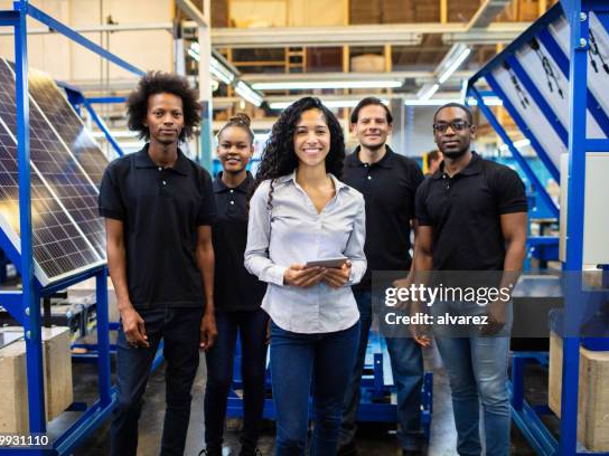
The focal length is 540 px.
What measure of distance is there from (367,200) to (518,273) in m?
0.81

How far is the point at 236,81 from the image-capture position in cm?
670

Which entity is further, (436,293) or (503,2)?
(503,2)

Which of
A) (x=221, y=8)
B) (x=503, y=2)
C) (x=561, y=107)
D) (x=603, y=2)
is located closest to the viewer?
(x=603, y=2)

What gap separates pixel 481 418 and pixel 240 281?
6.77 ft

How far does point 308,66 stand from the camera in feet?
34.0

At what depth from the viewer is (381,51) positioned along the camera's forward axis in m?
8.82

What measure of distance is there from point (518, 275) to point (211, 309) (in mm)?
1376

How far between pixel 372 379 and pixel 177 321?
1.72 meters

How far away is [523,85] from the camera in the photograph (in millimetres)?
3978

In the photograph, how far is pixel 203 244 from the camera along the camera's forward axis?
246 cm

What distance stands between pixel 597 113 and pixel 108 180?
117 inches

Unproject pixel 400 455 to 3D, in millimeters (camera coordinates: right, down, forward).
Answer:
(537, 1278, 3049)

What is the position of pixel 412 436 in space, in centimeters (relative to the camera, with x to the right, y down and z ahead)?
(59, 114, 297)

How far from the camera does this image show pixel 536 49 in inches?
127

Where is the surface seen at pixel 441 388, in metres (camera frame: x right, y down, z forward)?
(1.05, 1.23, 4.15)

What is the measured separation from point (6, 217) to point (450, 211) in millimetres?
2006

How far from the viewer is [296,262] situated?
195cm

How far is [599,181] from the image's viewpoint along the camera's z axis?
7.71ft

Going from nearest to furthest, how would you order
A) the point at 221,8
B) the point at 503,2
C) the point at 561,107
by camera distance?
the point at 561,107 < the point at 503,2 < the point at 221,8

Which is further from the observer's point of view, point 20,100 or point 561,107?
point 561,107

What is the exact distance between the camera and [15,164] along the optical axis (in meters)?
2.86

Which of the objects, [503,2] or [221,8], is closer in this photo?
[503,2]
